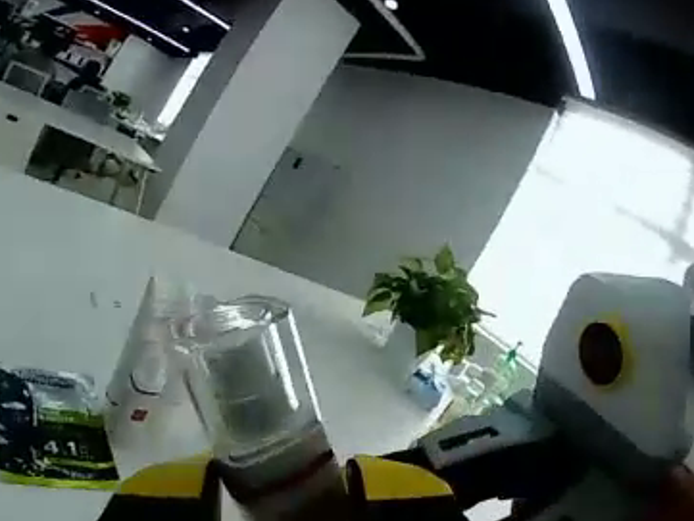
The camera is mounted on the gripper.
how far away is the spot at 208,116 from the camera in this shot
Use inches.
About 100.3 inches.
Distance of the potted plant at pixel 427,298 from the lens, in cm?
Estimated at 115.2 centimeters.
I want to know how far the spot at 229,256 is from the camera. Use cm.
It's roughly 127.0 centimeters from the lens.
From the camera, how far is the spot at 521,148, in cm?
270.4 centimeters, roughly.
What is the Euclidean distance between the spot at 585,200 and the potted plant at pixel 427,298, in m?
They're about 1.903 meters apart.
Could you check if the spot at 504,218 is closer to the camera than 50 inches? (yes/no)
no
